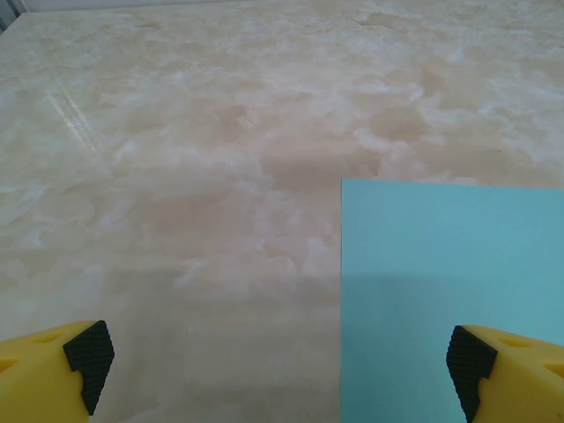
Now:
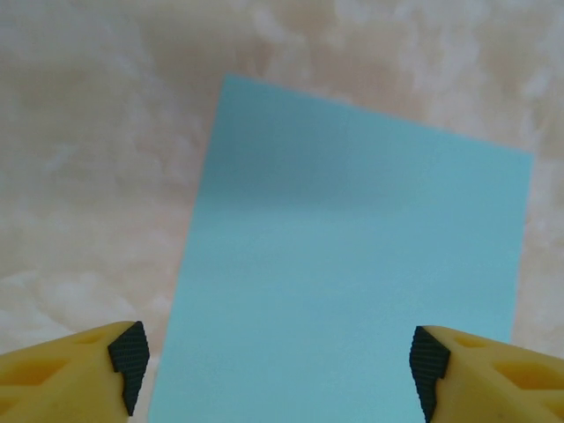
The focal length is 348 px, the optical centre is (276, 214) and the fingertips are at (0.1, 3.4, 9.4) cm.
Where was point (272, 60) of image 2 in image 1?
[383, 162]
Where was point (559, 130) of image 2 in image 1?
out of view
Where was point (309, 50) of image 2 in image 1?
[414, 150]
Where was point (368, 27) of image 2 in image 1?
[461, 126]
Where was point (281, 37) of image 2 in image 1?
[385, 146]
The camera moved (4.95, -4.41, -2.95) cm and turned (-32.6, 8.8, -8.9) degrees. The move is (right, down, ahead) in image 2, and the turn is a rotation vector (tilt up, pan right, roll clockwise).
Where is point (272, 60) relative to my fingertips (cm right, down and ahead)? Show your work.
In image 1: (383, 162)
Lens distortion: small
With the camera's turn undone = (383, 162) rotated by (32.6, -8.8, 8.9) degrees = (373, -60)
Shift in y = -60 - 60 = -120 px
Pixels from centre = -60 - 214 = -274 px
Depth = (focal length · move down - pixels from centre · move ahead) / shift = (348 · (-4.41) - (-274) · (-2.95)) / (-120) = (-1534.68 - 808.3) / (-120) = -2342.98 / (-120) = 19.5 cm
Right of the camera = (x - centre x) · depth / focal length = (272 - 276) · 19.5 / 348 = -0.2 cm
Down from the camera = (y - centre y) · depth / focal length = (60 - 214) · 19.5 / 348 = -8.6 cm
From the fingertips = (right, down, depth) - fingertips = (-0.2, -8.6, 19.5) - (0.1, 3.4, 9.4) = (-0.3, -12.0, 10.1) cm
Between the fingers? no
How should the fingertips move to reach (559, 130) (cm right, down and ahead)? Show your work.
In image 1: out of view, so can't triangulate
Depth by eye ≈ 22.2 cm
Right of the camera ≈ 18.3 cm
Down from the camera ≈ -5.4 cm
From the fingertips = (right, down, depth) - fingertips = (18.3, -5.4, 22.2) - (0.1, 3.4, 9.4) = (18.2, -8.8, 12.8) cm
Between the fingers? no
